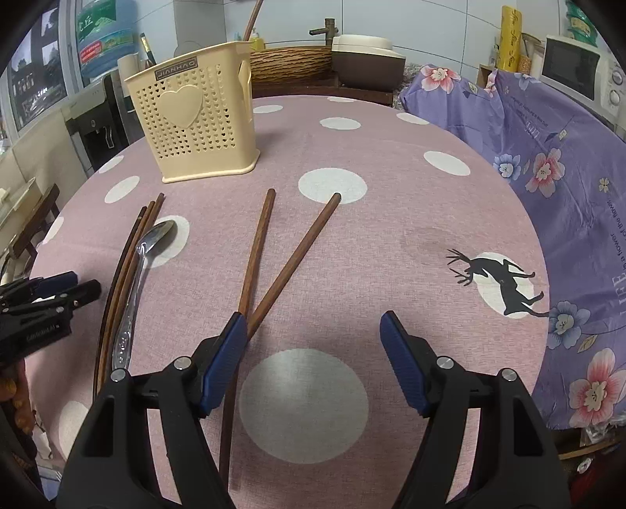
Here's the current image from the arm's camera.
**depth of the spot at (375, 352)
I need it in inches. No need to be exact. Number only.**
5

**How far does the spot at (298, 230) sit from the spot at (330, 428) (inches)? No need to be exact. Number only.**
6

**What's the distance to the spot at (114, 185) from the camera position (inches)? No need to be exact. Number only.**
11

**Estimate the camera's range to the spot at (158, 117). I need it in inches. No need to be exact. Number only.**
8

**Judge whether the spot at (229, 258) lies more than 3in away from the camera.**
yes

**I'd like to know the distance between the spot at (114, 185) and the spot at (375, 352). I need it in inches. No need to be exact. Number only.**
17

